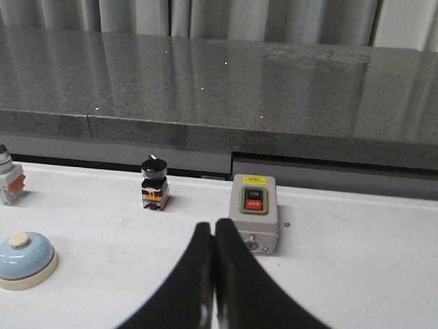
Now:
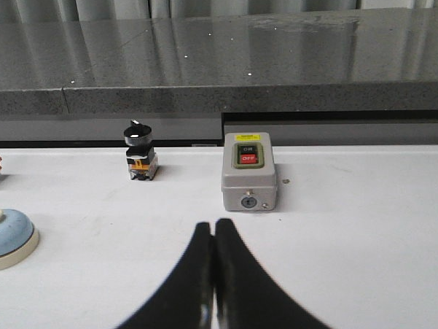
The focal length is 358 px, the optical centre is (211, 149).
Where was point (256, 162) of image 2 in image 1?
[261, 208]
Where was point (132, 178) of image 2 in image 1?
[144, 206]
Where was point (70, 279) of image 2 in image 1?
[85, 305]
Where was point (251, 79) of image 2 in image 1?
[262, 123]
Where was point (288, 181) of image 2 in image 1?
[289, 224]
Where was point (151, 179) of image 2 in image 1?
[162, 209]
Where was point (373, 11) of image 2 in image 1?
[384, 50]
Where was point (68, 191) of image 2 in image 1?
[85, 214]
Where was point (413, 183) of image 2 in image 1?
[404, 239]
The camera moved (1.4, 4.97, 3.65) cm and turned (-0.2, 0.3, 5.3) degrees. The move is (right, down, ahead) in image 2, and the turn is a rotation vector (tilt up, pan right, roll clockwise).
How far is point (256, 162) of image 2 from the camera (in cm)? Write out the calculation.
In image 1: (261, 208)
Lens distortion: small
With the camera's turn undone = (261, 208) rotated by (0.2, -0.3, -5.3) degrees = (264, 202)
Parallax in y = 202 - 162 = 40 px
Pixels from centre = 202 - 149 = 53 px
Depth = (focal length · move down - pixels from centre · move ahead) / parallax = (358 · 4.97 - 53 · 3.65) / 40 = (1779.26 - 193.45) / 40 = 1585.81 / 40 = 39.6 cm
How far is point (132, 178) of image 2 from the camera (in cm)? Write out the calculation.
In image 1: (144, 206)
Lens distortion: small
With the camera's turn undone = (144, 206) rotated by (0.2, -0.3, -5.3) degrees = (148, 211)
Parallax in y = 211 - 178 = 33 px
Pixels from centre = 211 - 149 = 62 px
Depth = (focal length · move down - pixels from centre · move ahead) / parallax = (358 · 4.97 - 62 · 3.65) / 33 = (1779.26 - 226.3) / 33 = 1552.96 / 33 = 47.1 cm
